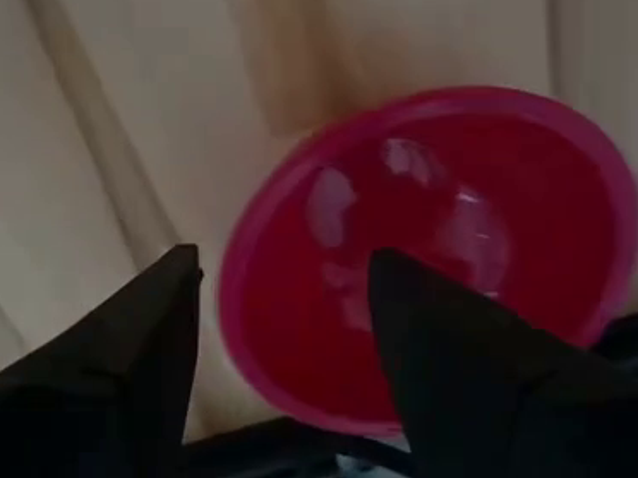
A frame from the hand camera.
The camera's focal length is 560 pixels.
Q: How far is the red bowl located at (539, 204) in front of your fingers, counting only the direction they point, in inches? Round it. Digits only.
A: 2
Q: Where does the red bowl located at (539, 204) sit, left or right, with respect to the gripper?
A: right
